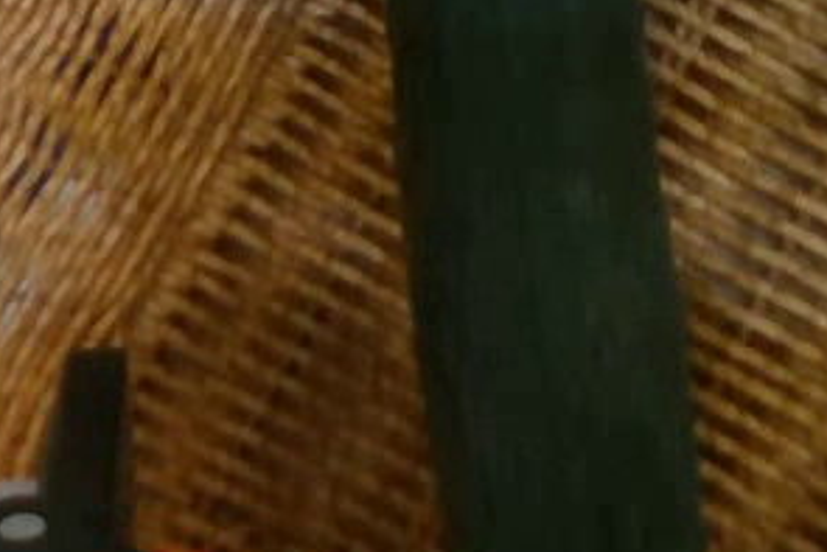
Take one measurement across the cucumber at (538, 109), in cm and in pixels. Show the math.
True span ~ 4.0 cm
Endpoints: (395, 126), (651, 97)
Apparent span = sqrt((651 - 395)**2 + (126 - 97)**2) = 258 px
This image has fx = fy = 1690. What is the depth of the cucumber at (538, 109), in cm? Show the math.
Depth = focal length * true span / apparent span = 1690 * 4.0 / 258 = 26.2 cm
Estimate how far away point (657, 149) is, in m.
0.262
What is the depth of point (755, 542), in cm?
27.2
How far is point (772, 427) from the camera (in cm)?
27.5
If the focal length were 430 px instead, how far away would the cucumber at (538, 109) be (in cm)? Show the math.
Depth = focal length * true span / apparent span = 430 * 4.0 / 258 = 6.7 cm
